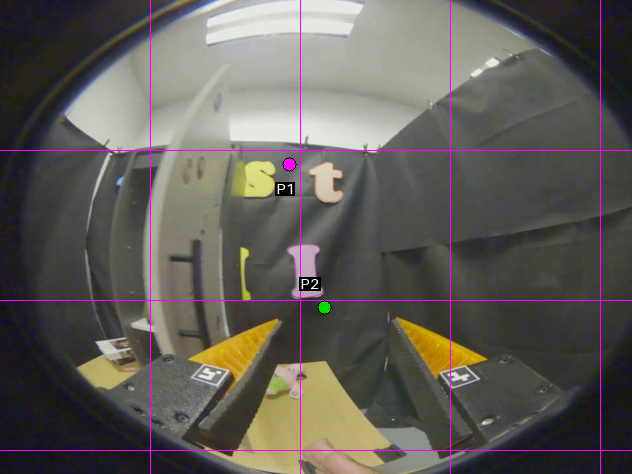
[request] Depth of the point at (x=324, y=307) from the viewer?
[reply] ~0.972 m
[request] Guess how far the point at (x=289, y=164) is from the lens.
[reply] ~1.087 m
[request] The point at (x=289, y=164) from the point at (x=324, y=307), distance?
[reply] ~0.863 m
